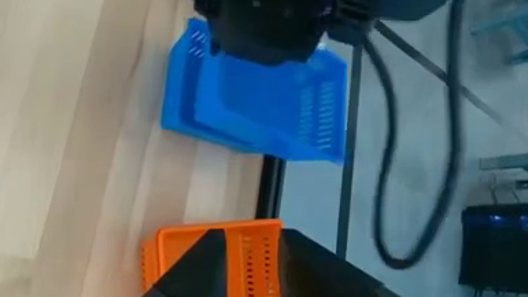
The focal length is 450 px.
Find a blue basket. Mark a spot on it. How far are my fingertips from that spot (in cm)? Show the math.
Where the fingertips would meet: at (247, 255), depth: about 10.9 cm
Blue basket: at (266, 110), depth: about 52.1 cm
Forward = object depth - fingertip depth = 52.1 - 10.9 = 41.2 cm
Right of the fingertips: about 6.3 cm
Down from the fingertips: about -9.9 cm
Straight-line distance = sqrt(forward^2 + right^2 + down^2) = sqrt(41.2^2 + 6.3^2 + (-9.9)^2) = 42.8 cm
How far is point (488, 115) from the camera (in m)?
2.871
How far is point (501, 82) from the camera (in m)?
3.022
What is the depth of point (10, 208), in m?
0.381
